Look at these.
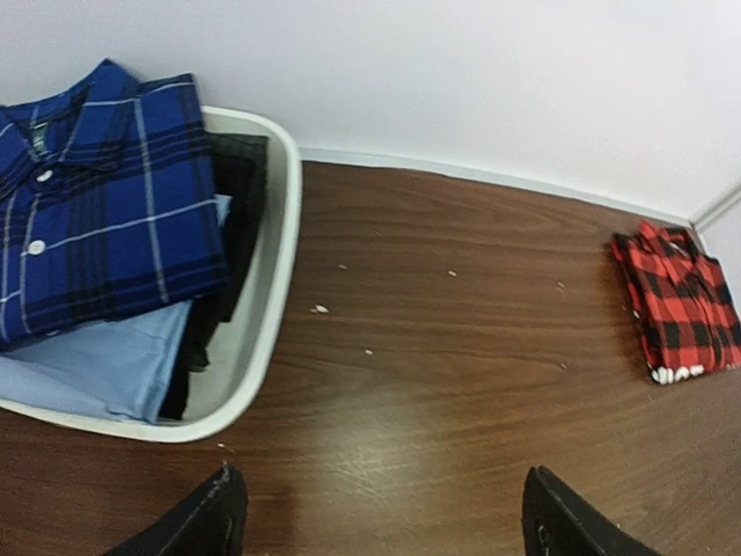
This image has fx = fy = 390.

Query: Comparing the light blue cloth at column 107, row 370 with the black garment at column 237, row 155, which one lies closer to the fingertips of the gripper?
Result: The light blue cloth
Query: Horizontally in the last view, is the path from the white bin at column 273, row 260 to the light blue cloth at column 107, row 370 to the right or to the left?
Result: Left
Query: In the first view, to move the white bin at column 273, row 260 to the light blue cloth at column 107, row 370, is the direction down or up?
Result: Down
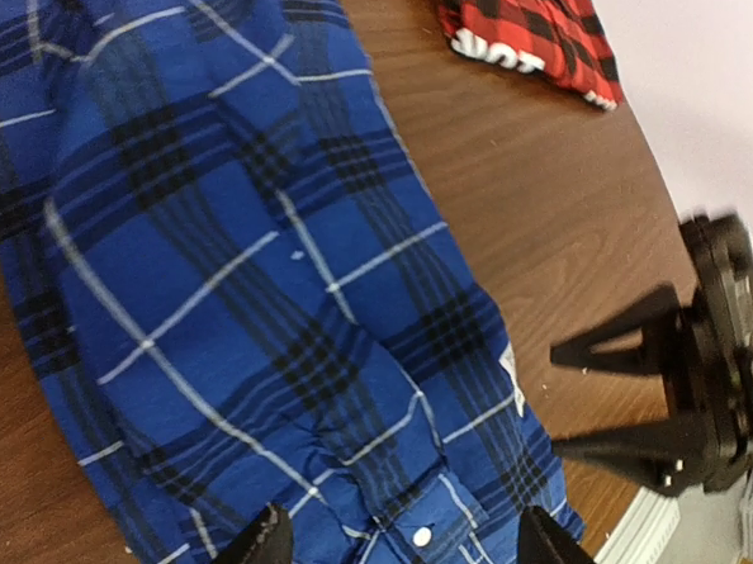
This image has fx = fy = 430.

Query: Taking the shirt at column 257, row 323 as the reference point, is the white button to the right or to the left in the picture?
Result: Right
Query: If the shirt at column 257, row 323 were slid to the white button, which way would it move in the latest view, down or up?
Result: Down
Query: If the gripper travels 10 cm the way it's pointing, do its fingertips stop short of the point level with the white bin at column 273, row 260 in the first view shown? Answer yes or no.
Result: Yes
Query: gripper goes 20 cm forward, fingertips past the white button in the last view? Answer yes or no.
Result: Yes
